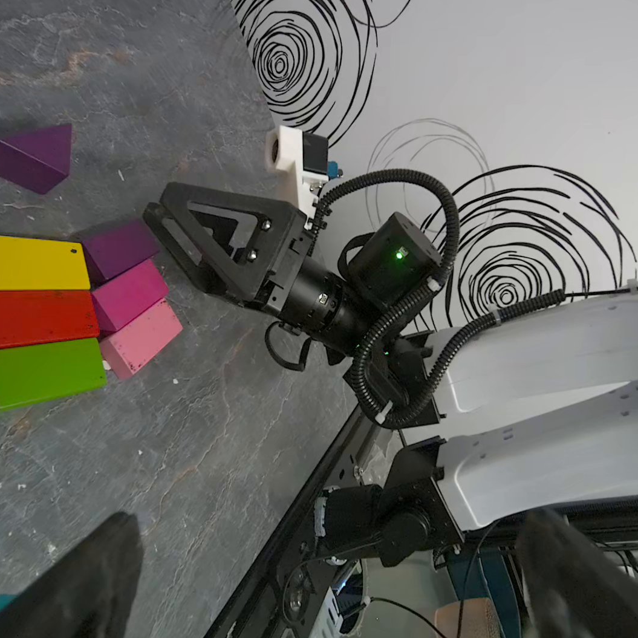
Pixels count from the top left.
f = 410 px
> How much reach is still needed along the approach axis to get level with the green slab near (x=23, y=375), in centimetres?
Around 11.4 cm
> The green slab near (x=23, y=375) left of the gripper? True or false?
True
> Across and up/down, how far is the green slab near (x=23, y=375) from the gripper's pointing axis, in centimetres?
Left: 16.3 cm, then down: 4.5 cm
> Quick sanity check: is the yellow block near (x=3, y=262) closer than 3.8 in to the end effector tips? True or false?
False
